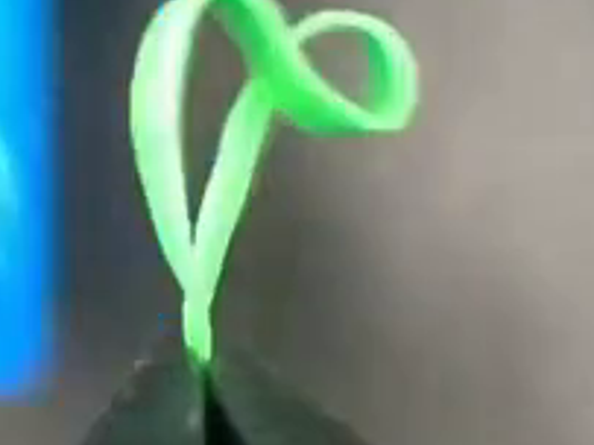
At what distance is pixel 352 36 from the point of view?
0.206m

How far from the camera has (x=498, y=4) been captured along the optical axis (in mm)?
208

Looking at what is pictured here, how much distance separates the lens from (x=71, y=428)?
0.205 metres

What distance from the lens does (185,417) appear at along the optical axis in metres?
0.083

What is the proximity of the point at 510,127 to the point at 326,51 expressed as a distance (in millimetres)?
41

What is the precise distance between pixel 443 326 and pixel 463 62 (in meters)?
0.055

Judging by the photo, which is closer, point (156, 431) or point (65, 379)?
point (156, 431)

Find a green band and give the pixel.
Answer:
(235, 115)

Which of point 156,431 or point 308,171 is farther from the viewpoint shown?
point 308,171

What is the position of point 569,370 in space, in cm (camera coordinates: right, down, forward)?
(5.4, 3.0, 20.8)

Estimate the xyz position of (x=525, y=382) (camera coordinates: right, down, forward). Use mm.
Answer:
(45, 33, 208)

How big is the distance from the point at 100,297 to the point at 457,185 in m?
0.079

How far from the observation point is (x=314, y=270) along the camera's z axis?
0.678 feet

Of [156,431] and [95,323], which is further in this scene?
[95,323]

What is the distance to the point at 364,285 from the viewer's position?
207 mm

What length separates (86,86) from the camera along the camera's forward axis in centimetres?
20.5

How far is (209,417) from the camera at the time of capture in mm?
88
